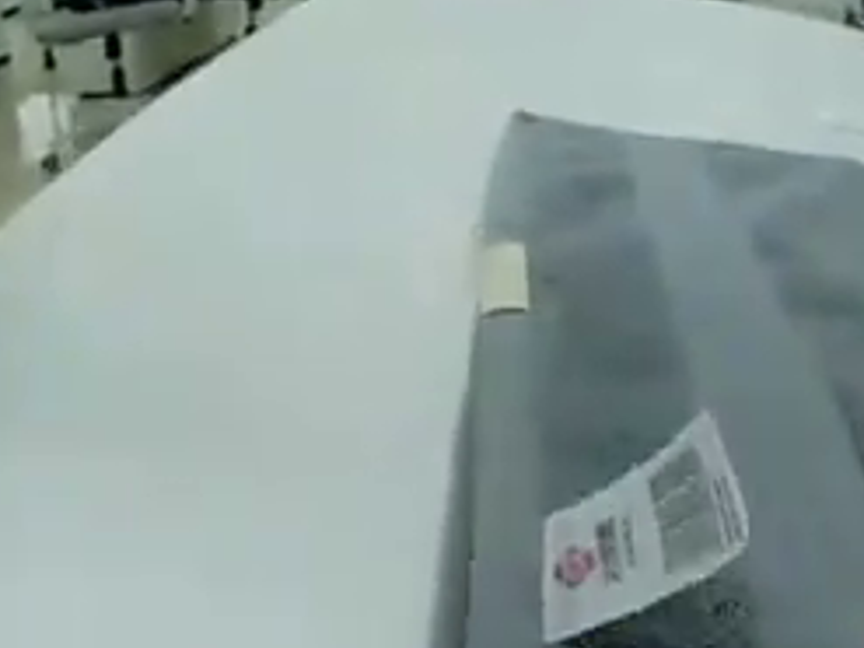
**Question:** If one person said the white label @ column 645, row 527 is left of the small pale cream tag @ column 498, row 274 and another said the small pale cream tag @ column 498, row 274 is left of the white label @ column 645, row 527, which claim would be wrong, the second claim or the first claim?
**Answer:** The first claim

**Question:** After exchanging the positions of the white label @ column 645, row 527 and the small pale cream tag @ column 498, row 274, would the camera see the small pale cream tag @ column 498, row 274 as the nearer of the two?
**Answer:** Yes

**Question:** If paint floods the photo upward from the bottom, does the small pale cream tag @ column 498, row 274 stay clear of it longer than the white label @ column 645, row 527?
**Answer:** Yes

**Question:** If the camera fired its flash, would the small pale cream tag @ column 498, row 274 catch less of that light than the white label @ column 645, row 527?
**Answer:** Yes

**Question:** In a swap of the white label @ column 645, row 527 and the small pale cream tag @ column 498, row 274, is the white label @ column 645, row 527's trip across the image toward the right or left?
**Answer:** Left

